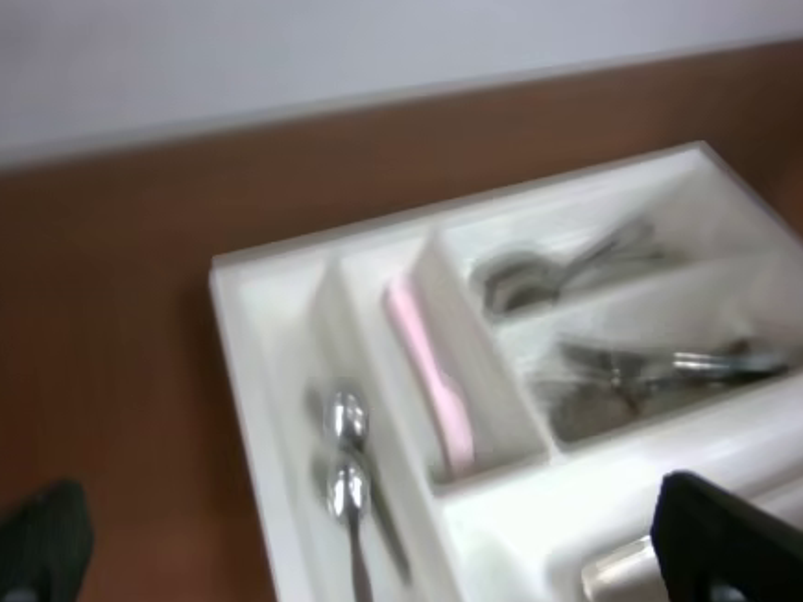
How far ahead of the fingertips, along the gripper's axis, is the spoon at x=347, y=486? Use a full sentence.
Answer:
Looking down the gripper's axis, the fingertips are behind the spoon at x=347, y=486 by 20.7 cm.
How far do the fingertips need to slide left or right to match up with the spoon at x=347, y=486? Use a full sentence.
Answer:
In the left-right direction, the spoon at x=347, y=486 is displaced from the claw by 1.7 cm left.
how far ahead along the gripper direction is the pink handle at x=451, y=414
Use a full sentence.
Answer:
To be level with the pink handle at x=451, y=414, the gripper must still advance 26.8 cm.
